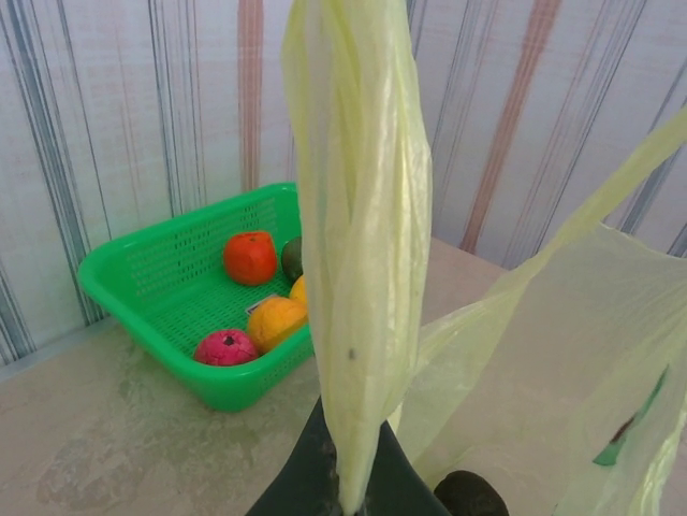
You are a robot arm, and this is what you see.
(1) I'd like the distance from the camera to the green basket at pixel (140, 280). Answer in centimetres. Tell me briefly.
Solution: From the lens, the green basket at pixel (140, 280) is about 50.6 centimetres away.
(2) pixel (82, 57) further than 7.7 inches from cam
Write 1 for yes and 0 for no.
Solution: 1
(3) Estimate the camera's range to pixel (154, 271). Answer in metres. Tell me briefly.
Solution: Looking through the camera, pixel (154, 271) is about 0.519 metres away.
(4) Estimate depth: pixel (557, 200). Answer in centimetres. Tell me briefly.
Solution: The estimated depth of pixel (557, 200) from the camera is 69.0 centimetres.
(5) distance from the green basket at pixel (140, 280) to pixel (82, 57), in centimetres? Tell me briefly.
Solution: A string stretched from the green basket at pixel (140, 280) to pixel (82, 57) would measure 24.5 centimetres.
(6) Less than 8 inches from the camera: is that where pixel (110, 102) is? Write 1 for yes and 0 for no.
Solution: 0
